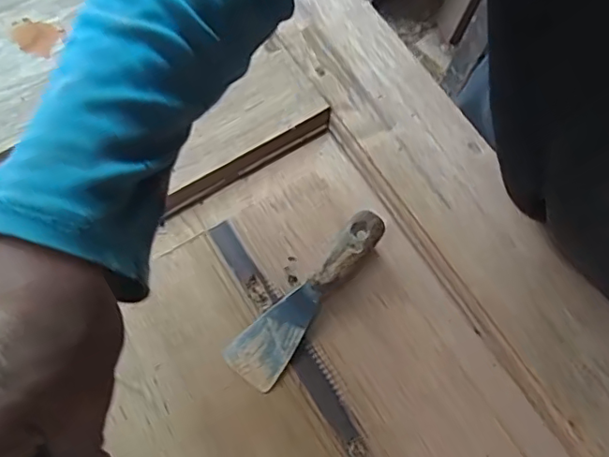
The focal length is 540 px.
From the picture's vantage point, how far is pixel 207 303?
43.5cm

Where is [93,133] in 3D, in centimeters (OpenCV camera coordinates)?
(-8.6, -3.7, 22.7)

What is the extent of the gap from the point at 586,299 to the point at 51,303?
15.41 inches

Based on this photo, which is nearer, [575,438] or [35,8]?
[575,438]

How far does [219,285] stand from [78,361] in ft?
0.781

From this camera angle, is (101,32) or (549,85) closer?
(101,32)

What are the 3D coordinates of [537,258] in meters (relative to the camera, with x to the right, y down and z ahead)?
(0.188, 0.026, 0.436)

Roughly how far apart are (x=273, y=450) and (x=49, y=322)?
0.769ft

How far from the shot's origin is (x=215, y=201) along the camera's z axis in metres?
0.478

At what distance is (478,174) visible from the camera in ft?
1.554

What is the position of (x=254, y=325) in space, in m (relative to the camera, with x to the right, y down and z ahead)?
(-0.040, 0.078, 0.421)

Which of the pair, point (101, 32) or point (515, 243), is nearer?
point (101, 32)

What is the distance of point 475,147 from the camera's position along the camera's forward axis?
0.488 metres

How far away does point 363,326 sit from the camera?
1.374 feet

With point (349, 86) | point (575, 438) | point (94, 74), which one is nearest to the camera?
point (94, 74)

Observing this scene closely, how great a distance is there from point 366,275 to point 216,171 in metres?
0.159

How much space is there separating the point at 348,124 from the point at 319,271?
0.145 meters

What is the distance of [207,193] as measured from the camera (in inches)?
18.79

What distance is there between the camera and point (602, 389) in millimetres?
399

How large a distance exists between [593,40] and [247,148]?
0.290m

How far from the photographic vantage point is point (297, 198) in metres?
0.468

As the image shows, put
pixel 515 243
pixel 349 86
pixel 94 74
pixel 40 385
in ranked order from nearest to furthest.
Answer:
1. pixel 40 385
2. pixel 94 74
3. pixel 515 243
4. pixel 349 86

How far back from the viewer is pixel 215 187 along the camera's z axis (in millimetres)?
480
